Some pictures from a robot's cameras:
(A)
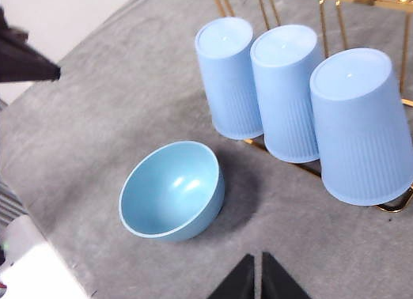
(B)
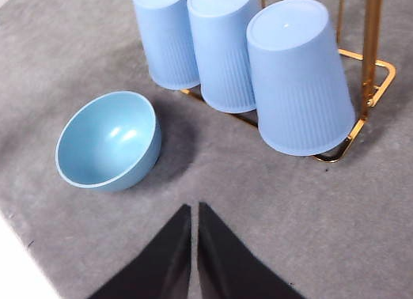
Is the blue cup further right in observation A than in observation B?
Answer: yes
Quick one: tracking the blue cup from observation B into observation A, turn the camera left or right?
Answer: right
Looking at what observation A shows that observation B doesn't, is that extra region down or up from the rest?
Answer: up
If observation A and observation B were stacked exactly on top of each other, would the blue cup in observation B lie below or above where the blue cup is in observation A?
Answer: above
